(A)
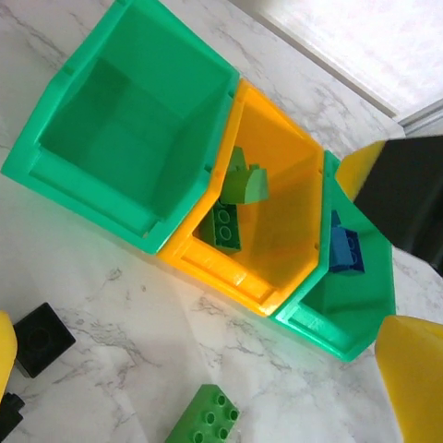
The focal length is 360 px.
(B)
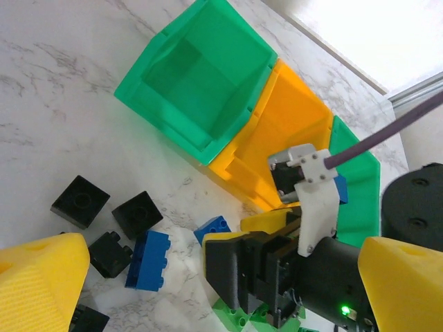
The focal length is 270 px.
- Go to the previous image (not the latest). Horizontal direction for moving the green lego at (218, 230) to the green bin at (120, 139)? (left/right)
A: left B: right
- A
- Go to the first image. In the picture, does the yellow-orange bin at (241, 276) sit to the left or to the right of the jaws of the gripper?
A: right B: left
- A
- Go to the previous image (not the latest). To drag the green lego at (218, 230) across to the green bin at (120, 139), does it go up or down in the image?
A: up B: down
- A
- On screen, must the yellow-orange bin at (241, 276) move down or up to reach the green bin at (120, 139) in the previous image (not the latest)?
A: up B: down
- A
